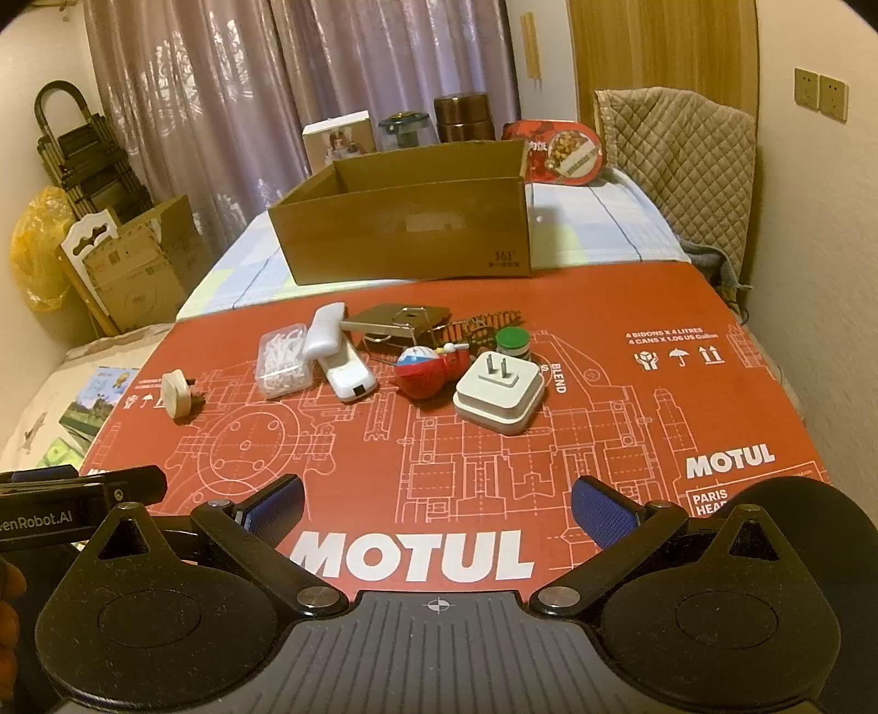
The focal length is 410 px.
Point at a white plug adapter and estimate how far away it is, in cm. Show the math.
Location: (501, 390)
Opposite edges: (463, 376), (538, 406)
Apparent span = √((538 − 463)² + (406 − 376)²) = 81 px
Actual span ≈ 6.6 cm
Distance from the camera = focal length × actual span ÷ apparent span = 410 × 6.6 ÷ 81 = 33.4 cm
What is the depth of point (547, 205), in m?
0.641
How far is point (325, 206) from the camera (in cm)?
46.4
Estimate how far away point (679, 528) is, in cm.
7.3
